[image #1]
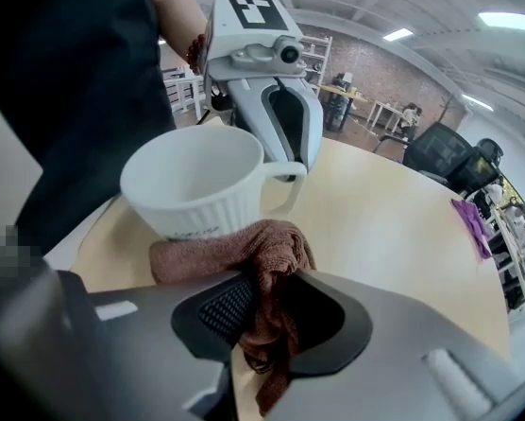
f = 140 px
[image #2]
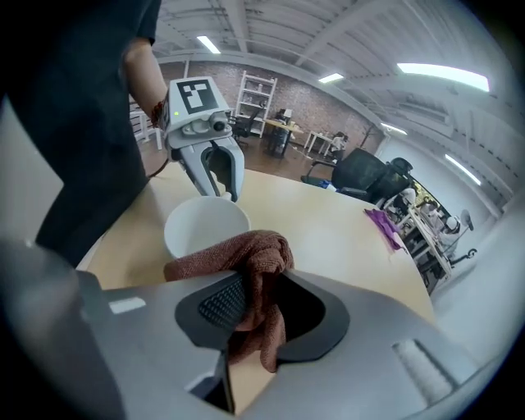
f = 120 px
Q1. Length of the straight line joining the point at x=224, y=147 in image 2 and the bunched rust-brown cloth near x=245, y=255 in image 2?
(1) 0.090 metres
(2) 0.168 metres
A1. (2)

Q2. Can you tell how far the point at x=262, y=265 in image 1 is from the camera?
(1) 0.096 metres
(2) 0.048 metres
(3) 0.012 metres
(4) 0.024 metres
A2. (1)

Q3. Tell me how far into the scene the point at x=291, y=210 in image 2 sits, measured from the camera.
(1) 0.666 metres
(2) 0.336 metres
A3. (2)

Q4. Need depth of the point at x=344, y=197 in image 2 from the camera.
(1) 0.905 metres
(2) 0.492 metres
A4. (2)

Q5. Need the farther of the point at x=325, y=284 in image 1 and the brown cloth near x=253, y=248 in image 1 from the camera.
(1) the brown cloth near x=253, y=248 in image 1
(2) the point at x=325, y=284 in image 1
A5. (1)

